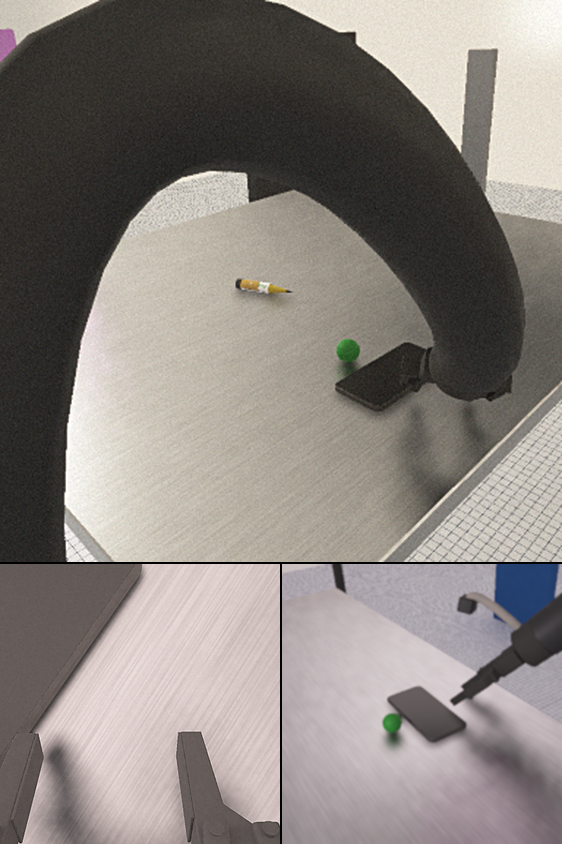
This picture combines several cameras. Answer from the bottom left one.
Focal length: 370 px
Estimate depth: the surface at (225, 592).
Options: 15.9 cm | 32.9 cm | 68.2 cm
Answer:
15.9 cm
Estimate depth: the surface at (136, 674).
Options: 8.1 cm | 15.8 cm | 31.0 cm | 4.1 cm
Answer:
15.8 cm
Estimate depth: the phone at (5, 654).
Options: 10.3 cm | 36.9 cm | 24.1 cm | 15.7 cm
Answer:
15.7 cm
